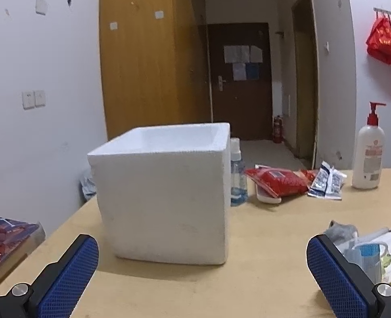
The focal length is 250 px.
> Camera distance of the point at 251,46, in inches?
149.9 in.
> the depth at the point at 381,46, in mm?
1174 mm.
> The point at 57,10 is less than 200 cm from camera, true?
Yep.
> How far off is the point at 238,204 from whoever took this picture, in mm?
478 mm.
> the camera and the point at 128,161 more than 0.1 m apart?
Yep.
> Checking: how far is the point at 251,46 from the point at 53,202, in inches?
148.7 in.
